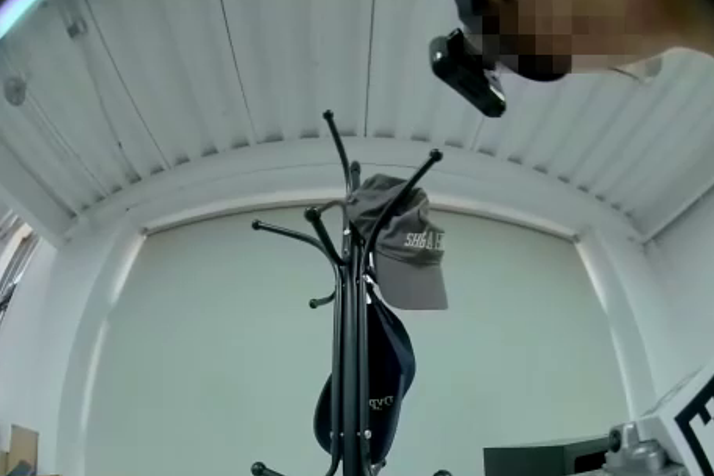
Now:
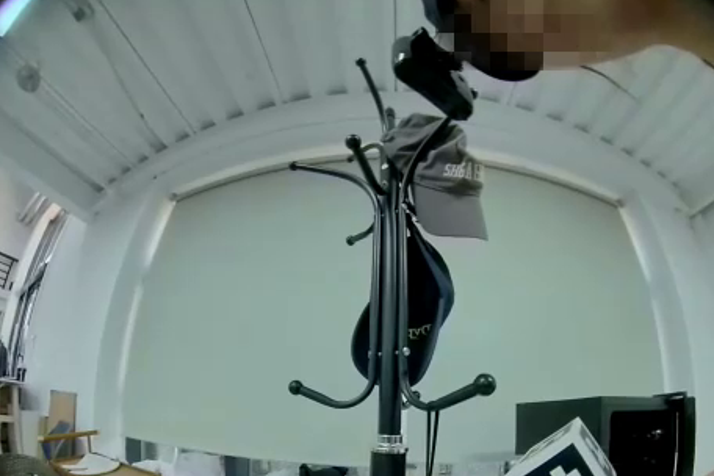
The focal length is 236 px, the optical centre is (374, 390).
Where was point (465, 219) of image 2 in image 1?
[426, 291]
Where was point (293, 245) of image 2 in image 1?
[261, 290]
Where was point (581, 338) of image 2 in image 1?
[543, 375]
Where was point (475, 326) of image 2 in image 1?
[440, 371]
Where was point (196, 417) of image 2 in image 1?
[160, 466]
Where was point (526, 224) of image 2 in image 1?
[487, 268]
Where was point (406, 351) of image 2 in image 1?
[367, 434]
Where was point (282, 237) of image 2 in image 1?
[250, 281]
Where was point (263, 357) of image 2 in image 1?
[229, 406]
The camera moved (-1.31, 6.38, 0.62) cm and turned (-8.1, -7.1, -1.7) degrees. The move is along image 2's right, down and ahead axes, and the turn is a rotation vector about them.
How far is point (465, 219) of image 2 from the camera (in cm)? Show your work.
In image 1: (426, 291)
Lens distortion: too large to triangulate
Depth by eye ~ 30.9 cm
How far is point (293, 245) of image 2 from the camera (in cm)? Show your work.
In image 1: (261, 290)
Lens distortion: too large to triangulate
Depth by eye ~ 110.1 cm
